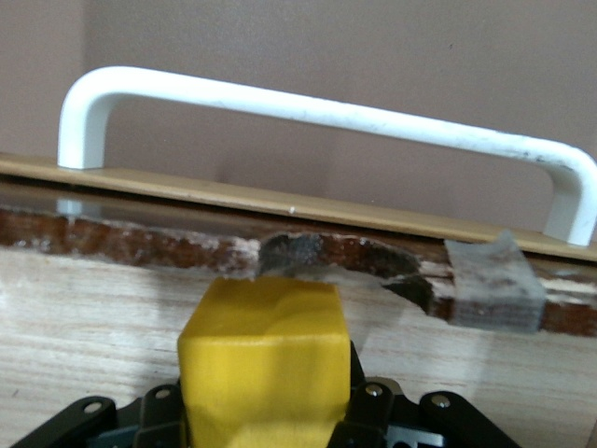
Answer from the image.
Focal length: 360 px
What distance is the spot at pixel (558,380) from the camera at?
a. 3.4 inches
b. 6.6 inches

b. 6.6 inches

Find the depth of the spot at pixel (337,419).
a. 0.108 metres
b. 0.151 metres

a. 0.108 metres

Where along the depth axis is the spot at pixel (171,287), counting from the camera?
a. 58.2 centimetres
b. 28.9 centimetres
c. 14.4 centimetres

c. 14.4 centimetres

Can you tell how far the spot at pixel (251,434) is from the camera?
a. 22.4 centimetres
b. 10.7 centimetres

b. 10.7 centimetres

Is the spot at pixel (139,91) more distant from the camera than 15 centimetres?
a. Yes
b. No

b. No

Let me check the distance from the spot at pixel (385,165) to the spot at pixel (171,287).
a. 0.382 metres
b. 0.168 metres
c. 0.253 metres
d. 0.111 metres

b. 0.168 metres

